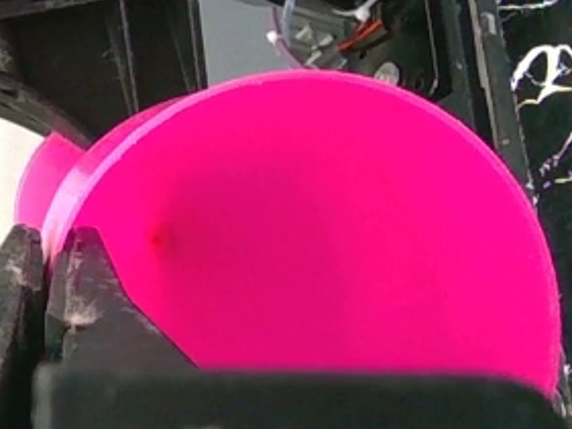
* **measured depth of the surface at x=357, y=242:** 18.4 centimetres
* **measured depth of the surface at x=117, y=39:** 26.7 centimetres
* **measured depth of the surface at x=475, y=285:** 17.5 centimetres
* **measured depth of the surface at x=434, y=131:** 16.6 centimetres
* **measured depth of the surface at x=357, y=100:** 16.6 centimetres
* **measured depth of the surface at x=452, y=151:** 16.7 centimetres
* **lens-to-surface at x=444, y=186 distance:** 17.2 centimetres
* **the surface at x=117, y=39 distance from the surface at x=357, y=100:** 12.4 centimetres
